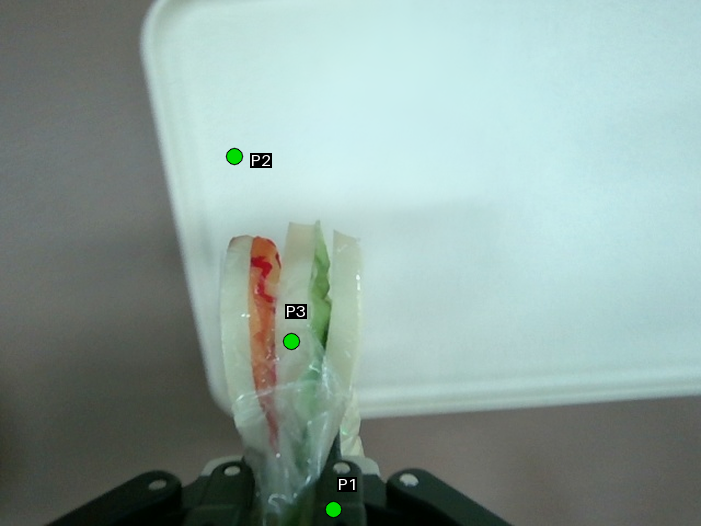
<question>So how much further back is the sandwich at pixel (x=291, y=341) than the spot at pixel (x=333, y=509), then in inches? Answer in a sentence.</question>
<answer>Along the viewing axis, the sandwich at pixel (x=291, y=341) lies beyond the spot at pixel (x=333, y=509) by 1.5 in.</answer>
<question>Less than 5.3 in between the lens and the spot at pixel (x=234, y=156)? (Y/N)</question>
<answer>N.</answer>
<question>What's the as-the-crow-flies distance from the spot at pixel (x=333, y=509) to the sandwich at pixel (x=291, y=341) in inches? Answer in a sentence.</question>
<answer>Going straight from the spot at pixel (x=333, y=509) to the sandwich at pixel (x=291, y=341) covers 2.0 in.</answer>
